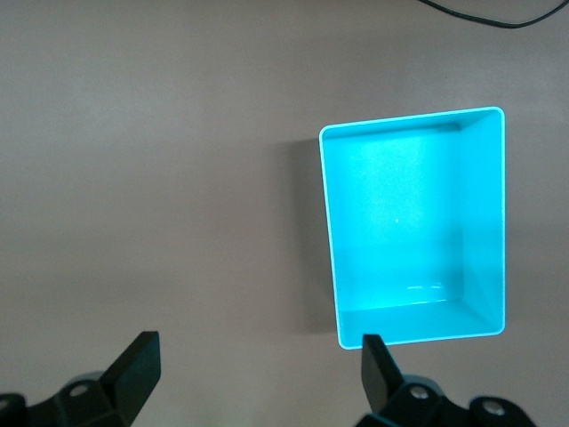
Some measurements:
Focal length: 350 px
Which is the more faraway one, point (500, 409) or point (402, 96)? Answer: point (402, 96)
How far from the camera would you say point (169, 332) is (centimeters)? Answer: 60.1 centimeters
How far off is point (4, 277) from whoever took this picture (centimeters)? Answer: 59.1 centimeters
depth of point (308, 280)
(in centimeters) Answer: 58.0 centimeters
